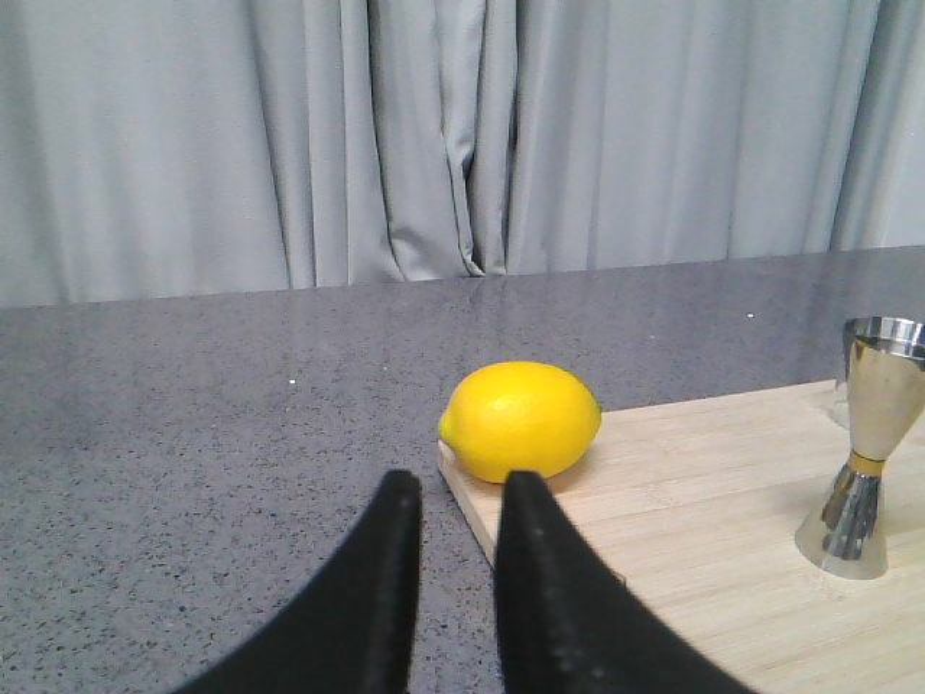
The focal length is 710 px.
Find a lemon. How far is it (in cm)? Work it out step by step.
Position in the image: (518, 415)
Endpoints: (440, 422), (600, 422)
Apparent span = 600 - 440 = 160 px
Physical span: about 8.6 cm
Depth = focal length * physical span / apparent span = 710 * 8.6 / 160 = 38.2 cm
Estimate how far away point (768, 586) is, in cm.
32.8
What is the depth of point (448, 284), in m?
0.745
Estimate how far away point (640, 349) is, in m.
0.615
